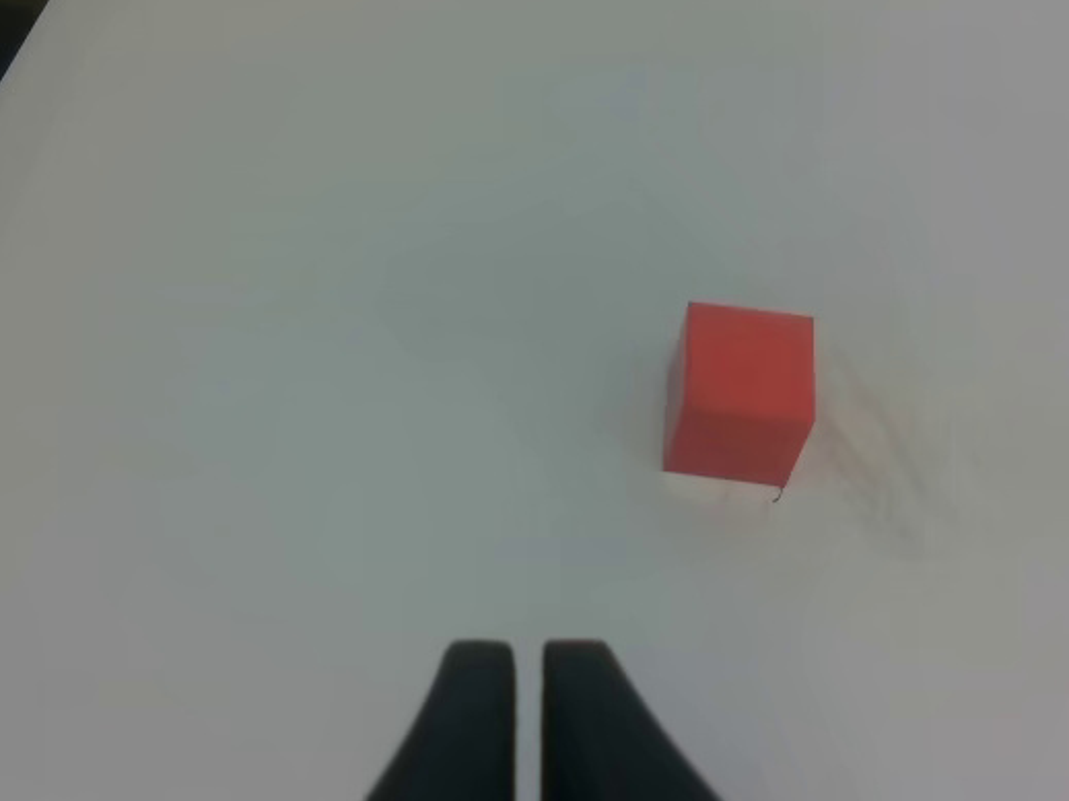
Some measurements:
> What does the red cube at (740, 396) measure across (millimeters)? Leave out the unit.
43
